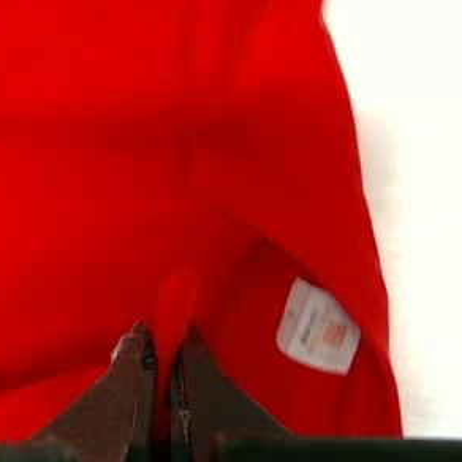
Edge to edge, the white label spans 0.026 m.
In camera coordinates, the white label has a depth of 0.203 m.
